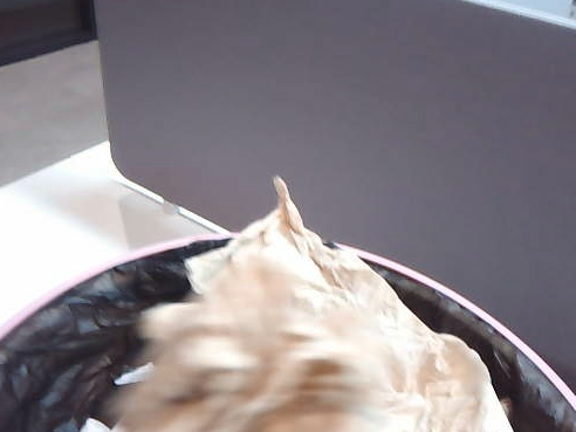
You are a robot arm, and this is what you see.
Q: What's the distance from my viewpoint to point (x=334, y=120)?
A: 50.0 centimetres
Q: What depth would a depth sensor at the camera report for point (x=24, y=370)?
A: 20.5 centimetres
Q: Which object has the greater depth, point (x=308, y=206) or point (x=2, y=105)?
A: Point (x=2, y=105)
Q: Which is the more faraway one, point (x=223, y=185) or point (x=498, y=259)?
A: Point (x=223, y=185)
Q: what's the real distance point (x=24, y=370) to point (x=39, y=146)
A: 228.5 centimetres
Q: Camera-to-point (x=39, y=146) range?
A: 225.4 centimetres
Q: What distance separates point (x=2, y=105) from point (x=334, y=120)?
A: 248.5 centimetres
